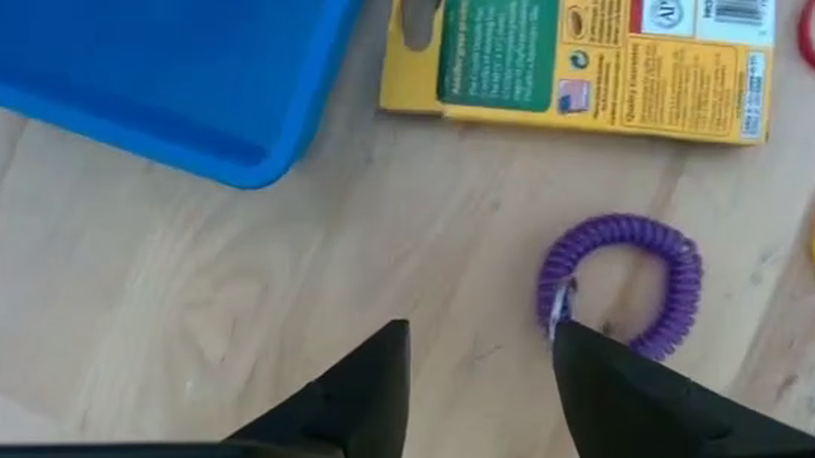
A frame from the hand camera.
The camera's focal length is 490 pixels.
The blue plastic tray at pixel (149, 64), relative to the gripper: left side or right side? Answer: Left
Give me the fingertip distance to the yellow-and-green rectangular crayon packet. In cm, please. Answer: 9.0 cm
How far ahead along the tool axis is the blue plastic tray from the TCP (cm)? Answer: 5.9 cm
